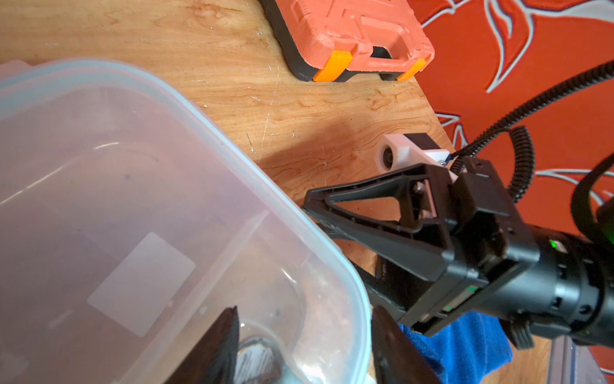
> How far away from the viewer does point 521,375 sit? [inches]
Approx. 12 inches
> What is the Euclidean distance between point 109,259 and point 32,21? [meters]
Approx. 0.16 meters
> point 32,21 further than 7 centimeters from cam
Yep
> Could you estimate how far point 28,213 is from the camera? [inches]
Approx. 5 inches
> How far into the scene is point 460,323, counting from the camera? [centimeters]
Approx. 23 centimeters
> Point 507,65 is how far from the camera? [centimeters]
Approx. 42 centimeters
